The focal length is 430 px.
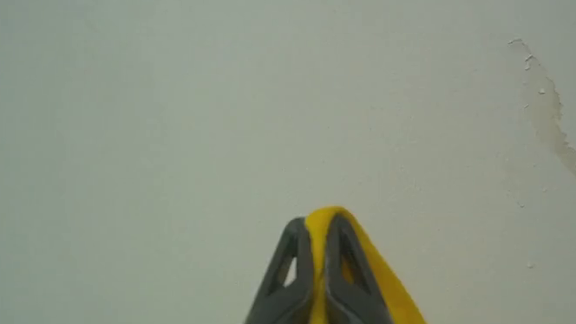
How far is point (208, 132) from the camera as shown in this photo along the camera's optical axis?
29.6 centimetres

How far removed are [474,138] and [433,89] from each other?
5.1 cm

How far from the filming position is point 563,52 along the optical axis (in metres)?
0.276

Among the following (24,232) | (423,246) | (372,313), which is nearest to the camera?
(372,313)

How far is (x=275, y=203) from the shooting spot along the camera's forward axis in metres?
0.286

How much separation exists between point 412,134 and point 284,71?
0.099 m

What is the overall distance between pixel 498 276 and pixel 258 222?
0.151m

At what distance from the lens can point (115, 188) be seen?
0.288 meters

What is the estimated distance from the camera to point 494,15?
0.295 meters

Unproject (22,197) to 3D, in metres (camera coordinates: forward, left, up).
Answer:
(0.293, 0.171, -0.024)

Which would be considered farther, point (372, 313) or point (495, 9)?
point (495, 9)

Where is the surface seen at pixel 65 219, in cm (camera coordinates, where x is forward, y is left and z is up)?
(28.7, 14.1, -3.7)

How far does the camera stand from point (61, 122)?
30.4 centimetres

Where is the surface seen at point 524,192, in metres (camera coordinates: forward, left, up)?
(0.250, -0.144, -0.019)

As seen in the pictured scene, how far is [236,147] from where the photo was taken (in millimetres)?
294

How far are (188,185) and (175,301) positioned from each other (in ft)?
0.238

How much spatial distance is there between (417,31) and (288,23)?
93 mm

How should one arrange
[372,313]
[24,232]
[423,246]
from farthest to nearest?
[24,232], [423,246], [372,313]

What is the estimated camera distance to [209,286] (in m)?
0.273

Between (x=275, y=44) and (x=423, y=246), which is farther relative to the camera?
(x=275, y=44)

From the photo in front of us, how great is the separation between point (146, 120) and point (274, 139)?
0.085 meters

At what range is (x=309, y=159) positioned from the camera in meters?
0.297
